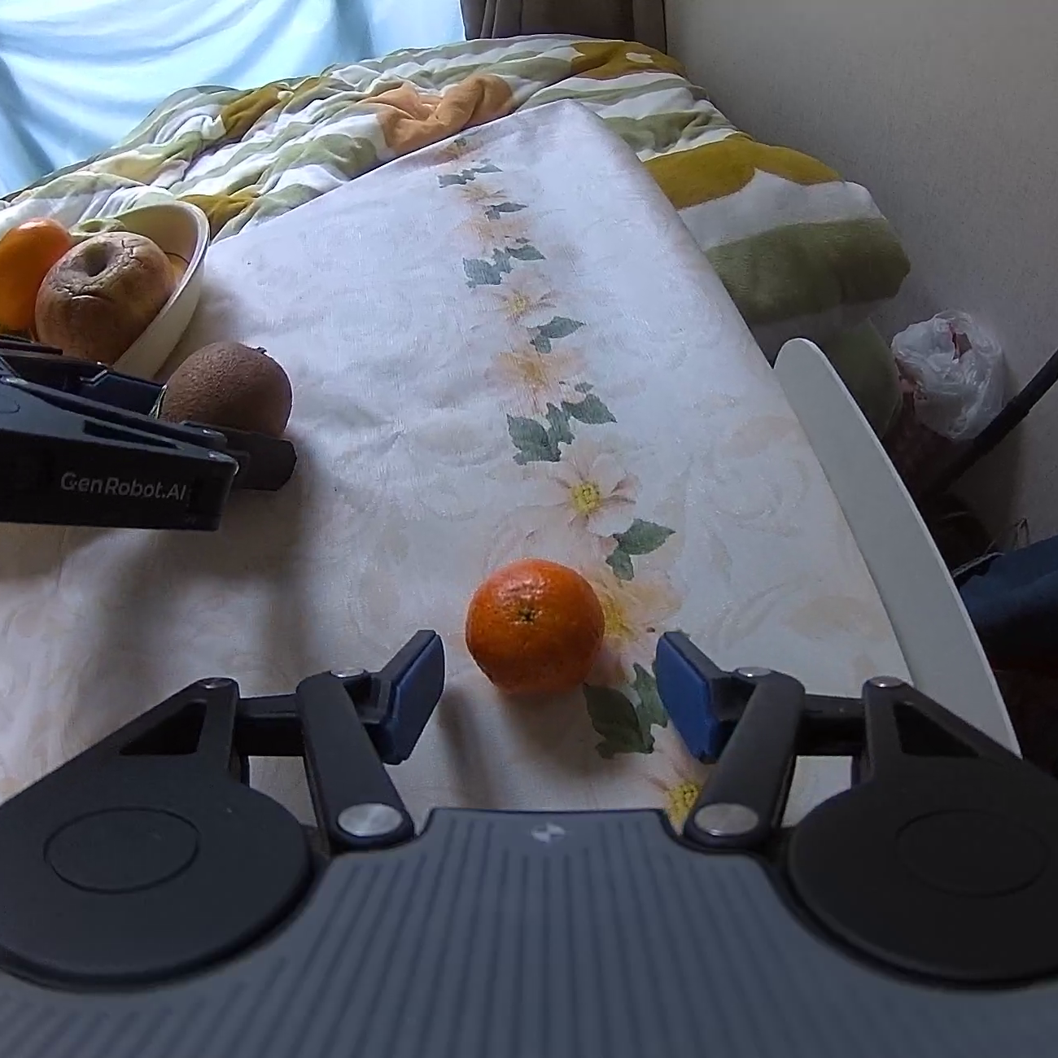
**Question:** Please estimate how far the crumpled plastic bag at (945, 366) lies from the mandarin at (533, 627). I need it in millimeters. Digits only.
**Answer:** 626

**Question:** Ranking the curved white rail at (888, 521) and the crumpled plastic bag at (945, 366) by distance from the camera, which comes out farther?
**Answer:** crumpled plastic bag

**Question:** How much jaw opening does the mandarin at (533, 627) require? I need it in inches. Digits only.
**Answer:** 1.4

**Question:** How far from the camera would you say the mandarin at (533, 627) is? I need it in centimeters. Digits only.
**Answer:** 14.2

